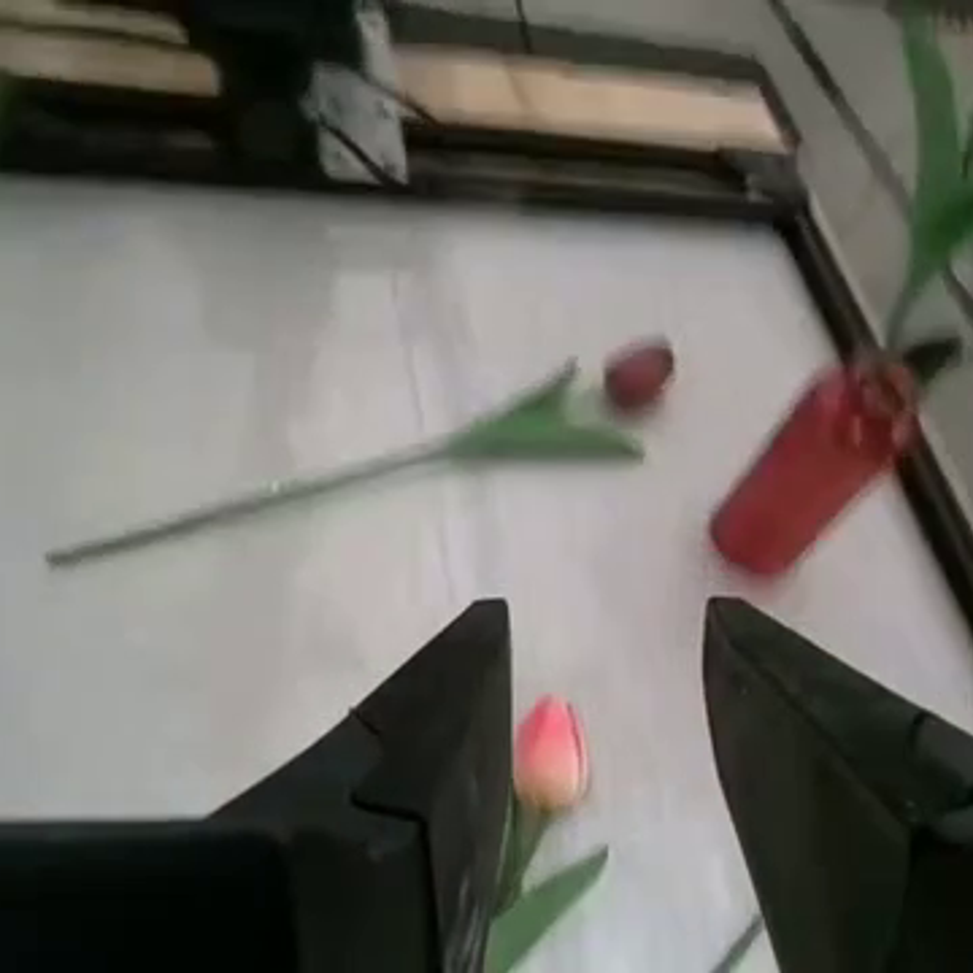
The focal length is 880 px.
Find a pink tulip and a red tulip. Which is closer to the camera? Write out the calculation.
Pink tulip: at (547, 741), depth ≈ 34.8 cm
Red tulip: at (641, 366), depth ≈ 49.4 cm
Compare the depths: 34.8 < 49.4
Closer: pink tulip
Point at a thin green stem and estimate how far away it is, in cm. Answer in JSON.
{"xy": [282, 490], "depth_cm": 42.5}
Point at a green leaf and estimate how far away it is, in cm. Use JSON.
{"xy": [533, 914], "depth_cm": 32.4}
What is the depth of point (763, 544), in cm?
44.4
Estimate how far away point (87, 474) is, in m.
0.405
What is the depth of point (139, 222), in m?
0.500
